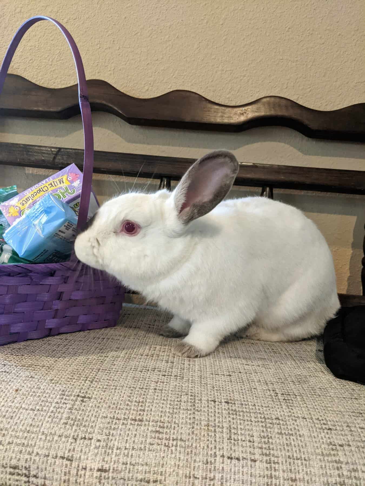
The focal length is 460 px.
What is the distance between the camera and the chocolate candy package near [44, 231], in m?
Depth: 0.569 meters.
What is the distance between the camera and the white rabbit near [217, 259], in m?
Depth: 0.604 meters.
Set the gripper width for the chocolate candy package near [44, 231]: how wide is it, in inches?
Best guess: 3.1 inches.
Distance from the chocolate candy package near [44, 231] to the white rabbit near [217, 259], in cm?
22.1 centimeters or so.
